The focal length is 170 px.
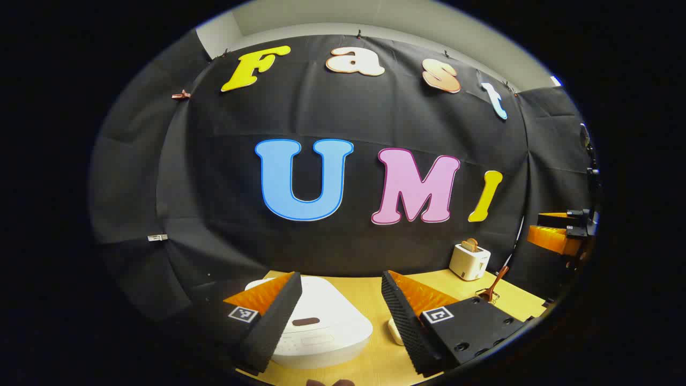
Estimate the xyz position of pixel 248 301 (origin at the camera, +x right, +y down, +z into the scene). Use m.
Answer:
(-0.057, 0.072, 0.074)

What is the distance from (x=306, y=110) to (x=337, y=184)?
0.315m

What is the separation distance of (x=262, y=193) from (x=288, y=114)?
32.9cm

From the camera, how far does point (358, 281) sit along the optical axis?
707mm

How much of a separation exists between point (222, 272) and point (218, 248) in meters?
0.145

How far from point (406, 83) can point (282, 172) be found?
61.1 centimetres

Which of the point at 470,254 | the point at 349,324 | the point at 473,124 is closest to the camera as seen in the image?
the point at 349,324

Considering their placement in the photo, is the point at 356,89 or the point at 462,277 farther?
the point at 462,277

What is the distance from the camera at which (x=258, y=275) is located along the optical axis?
0.686m

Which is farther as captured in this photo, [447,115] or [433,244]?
[433,244]

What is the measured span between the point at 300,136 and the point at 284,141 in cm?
5.8

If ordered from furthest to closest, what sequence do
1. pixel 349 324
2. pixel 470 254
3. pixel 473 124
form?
pixel 470 254
pixel 473 124
pixel 349 324

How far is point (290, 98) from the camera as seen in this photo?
499 mm

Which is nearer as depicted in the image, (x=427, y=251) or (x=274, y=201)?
(x=274, y=201)

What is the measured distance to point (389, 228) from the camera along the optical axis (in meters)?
0.623

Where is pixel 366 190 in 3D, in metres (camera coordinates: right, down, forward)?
(0.083, -0.027, 0.579)

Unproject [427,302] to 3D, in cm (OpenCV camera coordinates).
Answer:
(5.1, 7.1, 7.5)

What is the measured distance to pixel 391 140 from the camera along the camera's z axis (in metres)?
0.535

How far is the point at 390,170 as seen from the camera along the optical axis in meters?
0.551

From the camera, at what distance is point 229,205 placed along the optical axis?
1.867ft

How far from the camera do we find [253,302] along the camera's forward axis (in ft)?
0.245

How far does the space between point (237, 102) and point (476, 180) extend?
3.398 ft

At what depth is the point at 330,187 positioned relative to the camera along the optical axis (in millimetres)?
569
